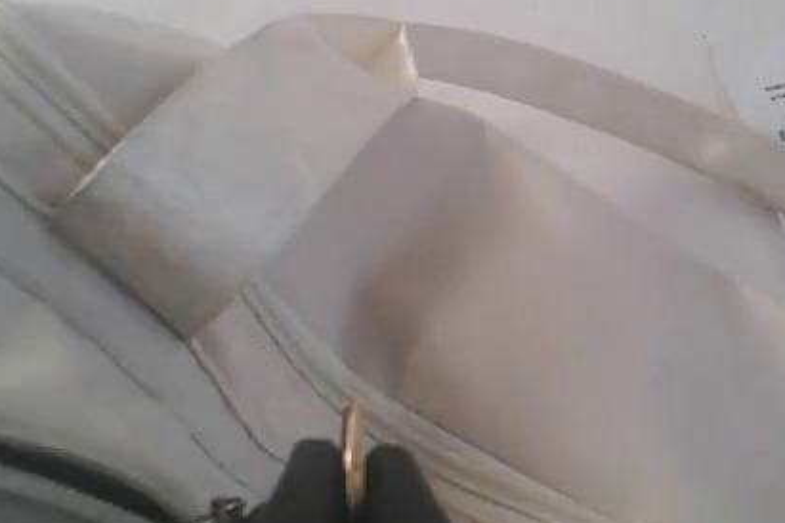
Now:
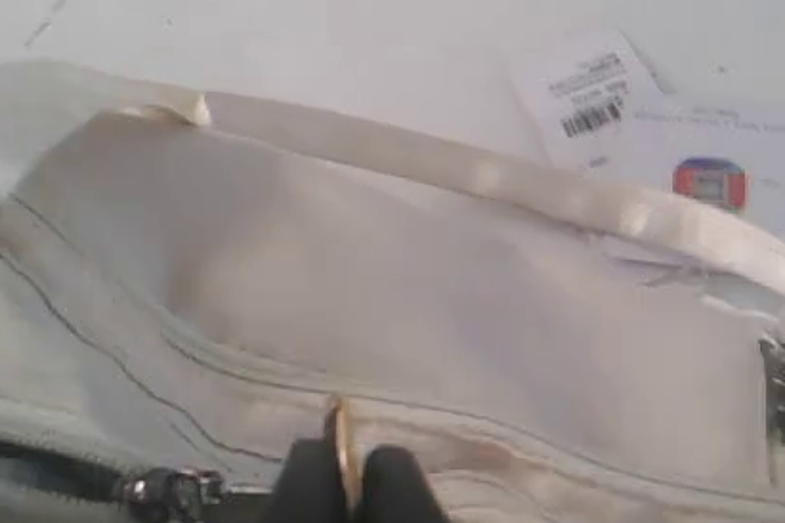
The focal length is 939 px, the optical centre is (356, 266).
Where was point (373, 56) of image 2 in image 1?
[555, 26]
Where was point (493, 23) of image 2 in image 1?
[703, 5]
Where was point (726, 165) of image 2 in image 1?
out of view
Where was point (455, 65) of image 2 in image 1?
[652, 49]
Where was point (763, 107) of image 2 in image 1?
out of view
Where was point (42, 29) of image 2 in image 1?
out of view
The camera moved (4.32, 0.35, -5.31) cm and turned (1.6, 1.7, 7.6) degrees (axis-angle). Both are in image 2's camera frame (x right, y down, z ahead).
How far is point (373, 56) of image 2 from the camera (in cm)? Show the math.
Match in image 1: (555, 26)
Lens distortion: small
Corrected for the turn = (555, 26) rotated by (-1.6, -1.7, -7.6) degrees = (494, 33)
Parallax in x = 494 - 373 = 121 px
Pixels from centre = 494 - 356 = 138 px
Depth = (focal length * move right - pixels from centre * move ahead) / parallax = (939 * 4.32 - 138 * (-5.31)) / 121 = (4056.48 - (-732.78)) / 121 = 4789.26 / 121 = 39.6 cm
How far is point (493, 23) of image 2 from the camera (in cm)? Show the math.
Match in image 1: (703, 5)
Lens distortion: small
Corrected for the turn = (703, 5) rotated by (-1.6, -1.7, -7.6) degrees = (634, -5)
Parallax in x = 634 - 493 = 141 px
Pixels from centre = 634 - 356 = 278 px
Depth = (focal length * move right - pixels from centre * move ahead) / parallax = (939 * 4.32 - 278 * (-5.31)) / 141 = (4056.48 - (-1476.18)) / 141 = 5532.66 / 141 = 39.2 cm
